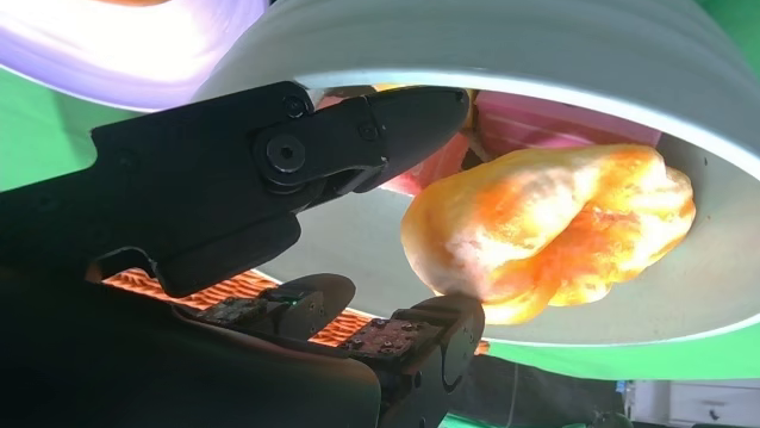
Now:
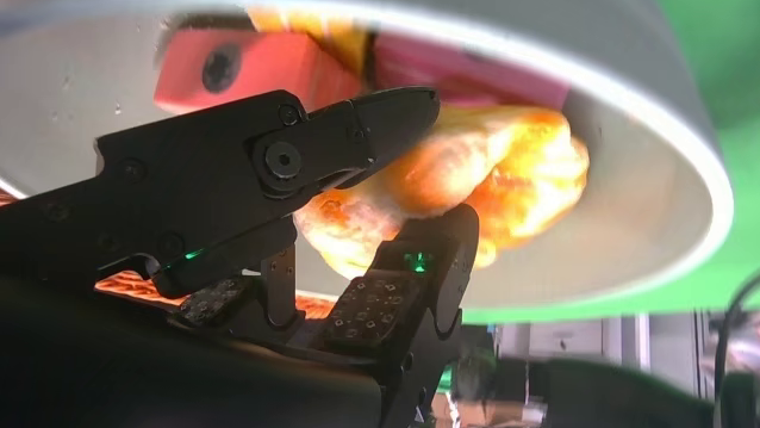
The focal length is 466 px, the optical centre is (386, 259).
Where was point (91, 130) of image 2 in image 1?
hidden
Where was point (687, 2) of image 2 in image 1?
out of view
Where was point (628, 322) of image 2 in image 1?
out of view
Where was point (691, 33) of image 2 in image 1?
out of view
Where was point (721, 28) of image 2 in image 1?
out of view
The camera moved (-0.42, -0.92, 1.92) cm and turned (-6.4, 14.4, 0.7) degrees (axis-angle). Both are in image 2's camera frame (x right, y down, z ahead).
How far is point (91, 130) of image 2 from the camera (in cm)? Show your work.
In image 1: hidden, so can't triangulate
Depth by eye ≈ 15.9 cm
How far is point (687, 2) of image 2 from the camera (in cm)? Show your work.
In image 1: out of view, so can't triangulate
Depth by eye ≈ 16.1 cm
